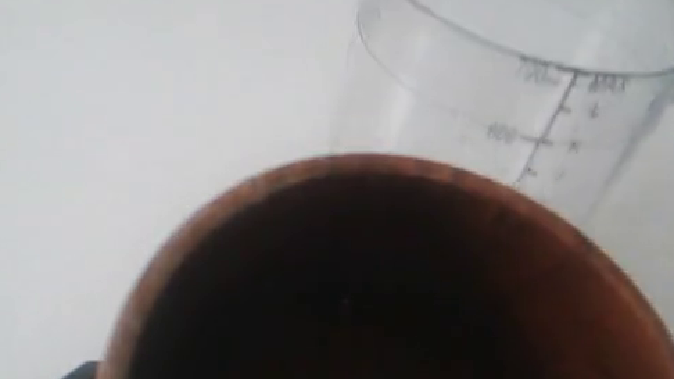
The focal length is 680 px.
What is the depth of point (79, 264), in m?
0.27
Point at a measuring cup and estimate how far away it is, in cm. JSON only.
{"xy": [515, 57], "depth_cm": 14.5}
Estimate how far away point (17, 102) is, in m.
0.34
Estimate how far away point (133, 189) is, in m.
0.31
